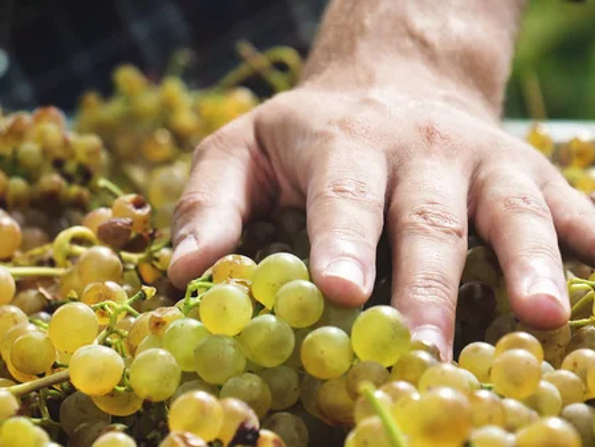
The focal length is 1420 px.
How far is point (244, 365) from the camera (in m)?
0.399
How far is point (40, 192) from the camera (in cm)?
58.3
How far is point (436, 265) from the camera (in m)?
0.457
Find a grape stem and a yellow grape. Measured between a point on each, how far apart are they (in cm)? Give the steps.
Grape stem: at (39, 383), depth ≈ 41.1 cm
Yellow grape: at (96, 369), depth ≈ 39.4 cm
Gap across the image ≈ 2.1 cm
Depth gap = 41.1 − 39.4 = 1.7 cm
Distance = √(gap across the image² + depth gap²) = √(2.1² + 1.7²) = 2.7 cm
